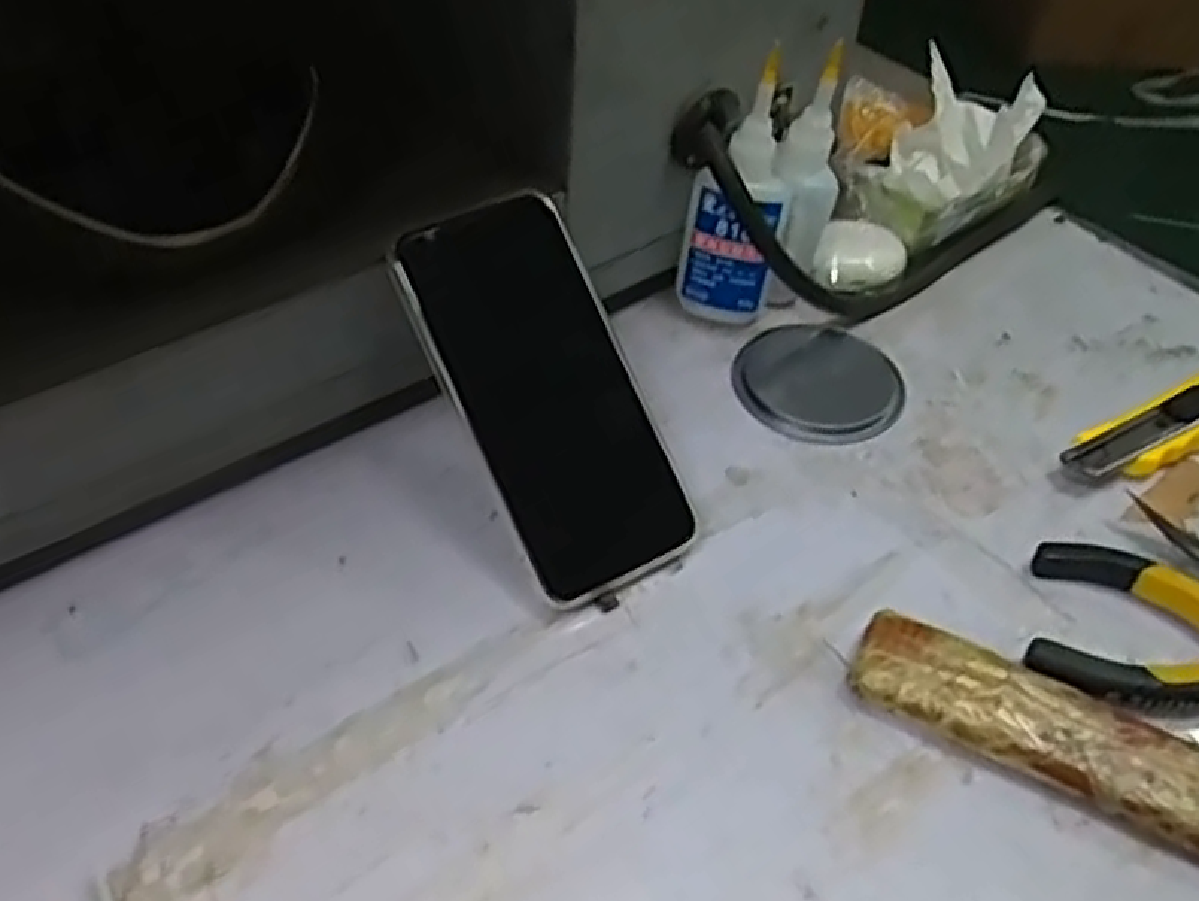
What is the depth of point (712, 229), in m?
0.507
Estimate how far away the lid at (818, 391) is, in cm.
52.9
